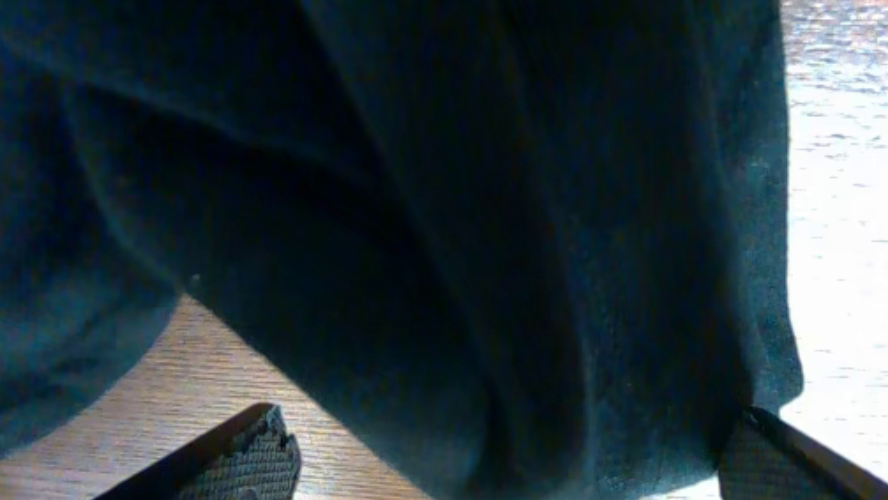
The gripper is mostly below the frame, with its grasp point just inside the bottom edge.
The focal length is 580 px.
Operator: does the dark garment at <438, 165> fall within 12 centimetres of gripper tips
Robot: yes
